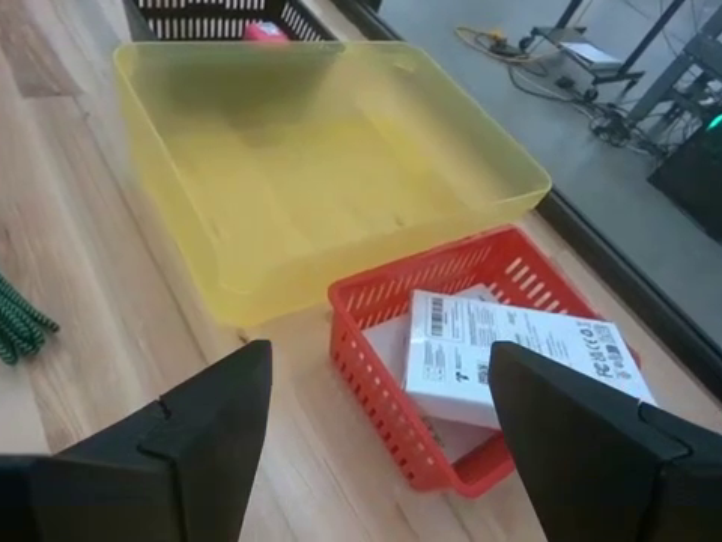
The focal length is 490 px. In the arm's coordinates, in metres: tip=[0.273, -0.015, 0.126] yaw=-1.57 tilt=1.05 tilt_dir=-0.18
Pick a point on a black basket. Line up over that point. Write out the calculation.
Black basket: at (209, 24)
Spot straight below the gripper: (259, 507)
Gap right in the picture ≈ -0.087 m
Gap up in the picture ≈ 0.384 m
Picture right, in the arm's axes = (cos(yaw), sin(yaw)) = (cos(-1.57), sin(-1.57)) = (0.001, -1.000)
Picture up, in the arm's axes = (-sin(yaw), cos(yaw)) = (1.000, 0.001)
Move = gap right × picture right + gap up × picture up = -0.087 × (0.001, -1.000) + 0.384 × (1.000, 0.001) = (0.384, 0.087) m
Target = tip + move = (0.273, -0.015) + (0.384, 0.087) = (0.657, 0.072) m
Length of the move = √(0.384² + 0.087²) = 0.394 m
Already lined up (within 0.02 m)? 0.394 ≥ 0.02, so no
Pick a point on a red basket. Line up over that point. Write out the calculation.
Red basket: at (494, 258)
Spot straight below the gripper: (259, 507)
Gap right in the picture ≈ 0.133 m
Gap up in the picture ≈ 0.154 m
Picture right, in the arm's axes = (cos(yaw), sin(yaw)) = (cos(-1.57), sin(-1.57)) = (0.001, -1.000)
Picture up, in the arm's axes = (-sin(yaw), cos(yaw)) = (1.000, 0.001)
Move = gap right × picture right + gap up × picture up = 0.133 × (0.001, -1.000) + 0.154 × (1.000, 0.001) = (0.154, -0.133) m
Target = tip + move = (0.273, -0.015) + (0.154, -0.133) = (0.427, -0.148) m
Length of the move = √(0.154² + (-0.133)²) = 0.203 m
Already lined up (within 0.02 m)? 0.203 ≥ 0.02, so no
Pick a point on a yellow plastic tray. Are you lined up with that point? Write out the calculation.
Yellow plastic tray: at (324, 160)
Spot straight below the gripper: (259, 507)
Gap right in the picture ≈ 0.026 m
Gap up in the picture ≈ 0.262 m
Picture right, in the arm's axes = (cos(yaw), sin(yaw)) = (cos(-1.57), sin(-1.57)) = (0.001, -1.000)
Picture up, in the arm's axes = (-sin(yaw), cos(yaw)) = (1.000, 0.001)
Move = gap right × picture right + gap up × picture up = 0.026 × (0.001, -1.000) + 0.262 × (1.000, 0.001) = (0.262, -0.026) m
Target = tip + move = (0.273, -0.015) + (0.262, -0.026) = (0.535, -0.041) m
Length of the move = √(0.262² + (-0.026)²) = 0.263 m
Lined up (within 0.02 m)? 0.263 ≥ 0.02, so no
